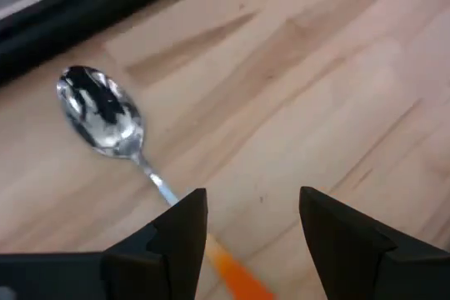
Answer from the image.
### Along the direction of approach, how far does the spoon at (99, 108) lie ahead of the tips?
5.2 centimetres

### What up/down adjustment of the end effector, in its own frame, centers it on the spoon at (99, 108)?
Up by 2.7 centimetres

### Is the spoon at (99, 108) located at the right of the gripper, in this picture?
No

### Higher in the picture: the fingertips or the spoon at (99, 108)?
The spoon at (99, 108)

